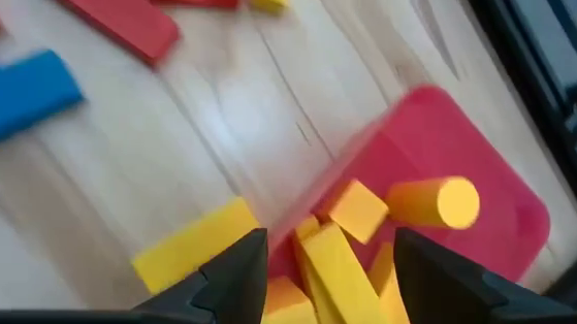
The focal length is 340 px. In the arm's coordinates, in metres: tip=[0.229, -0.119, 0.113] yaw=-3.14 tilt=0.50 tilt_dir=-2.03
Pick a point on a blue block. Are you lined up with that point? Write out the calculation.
Blue block: at (15, 95)
Going straight down, the gripper lands at: (270, 228)
Error right in the image ≈ -0.145 m
Error up in the image ≈ 0.073 m
Image right, in the arm's axes = (cos(yaw), sin(yaw)) = (cos(-3.14), sin(-3.14)) = (-1.000, -0.002)
Image up, in the arm's axes = (-sin(yaw), cos(yaw)) = (0.002, -1.000)
Move = error right × image right + error up × image up = -0.145 × (-1.000, -0.002) + 0.073 × (0.002, -1.000) = (0.145, -0.073) m
New position = tip + move = (0.229, -0.119) + (0.145, -0.073) = (0.374, -0.192) m
Length of the move = √(0.145² + (-0.073)²) = 0.162 m
Lined up (within 0.02 m)? 0.162 ≥ 0.02, so no
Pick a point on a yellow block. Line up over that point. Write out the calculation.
Yellow block: at (179, 255)
Going straight down, the gripper lands at: (270, 228)
Error right in the image ≈ -0.057 m
Error up in the image ≈ -0.015 m
Image right, in the arm's axes = (cos(yaw), sin(yaw)) = (cos(-3.14), sin(-3.14)) = (-1.000, -0.002)
Image up, in the arm's axes = (-sin(yaw), cos(yaw)) = (0.002, -1.000)
Move = error right × image right + error up × image up = -0.057 × (-1.000, -0.002) + (-0.015) × (0.002, -1.000) = (0.057, 0.015) m
New position = tip + move = (0.229, -0.119) + (0.057, 0.015) = (0.286, -0.104) m
Length of the move = √(0.057² + 0.015²) = 0.059 m
Lined up already (within 0.02 m)? 0.059 ≥ 0.02, so no
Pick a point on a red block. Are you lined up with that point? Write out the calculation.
Red block: at (128, 19)
Going straight down, the gripper lands at: (270, 228)
Error right in the image ≈ -0.090 m
Error up in the image ≈ 0.125 m
Image right, in the arm's axes = (cos(yaw), sin(yaw)) = (cos(-3.14), sin(-3.14)) = (-1.000, -0.002)
Image up, in the arm's axes = (-sin(yaw), cos(yaw)) = (0.002, -1.000)
Move = error right × image right + error up × image up = -0.090 × (-1.000, -0.002) + 0.125 × (0.002, -1.000) = (0.090, -0.125) m
New position = tip + move = (0.229, -0.119) + (0.090, -0.125) = (0.319, -0.244) m
Length of the move = √(0.090² + (-0.125)²) = 0.154 m
Lined up (within 0.02 m)? 0.154 ≥ 0.02, so no
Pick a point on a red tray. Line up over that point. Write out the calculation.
Red tray: at (423, 143)
Going straight down, the gripper lands at: (270, 228)
Error right in the image ≈ 0.111 m
Error up in the image ≈ 0.061 m
Image right, in the arm's axes = (cos(yaw), sin(yaw)) = (cos(-3.14), sin(-3.14)) = (-1.000, -0.002)
Image up, in the arm's axes = (-sin(yaw), cos(yaw)) = (0.002, -1.000)
Move = error right × image right + error up × image up = 0.111 × (-1.000, -0.002) + 0.061 × (0.002, -1.000) = (-0.111, -0.061) m
New position = tip + move = (0.229, -0.119) + (-0.111, -0.061) = (0.118, -0.180) m
Length of the move = √((-0.111)² + (-0.061)²) = 0.127 m
Lined up already (within 0.02 m)? 0.127 ≥ 0.02, so no
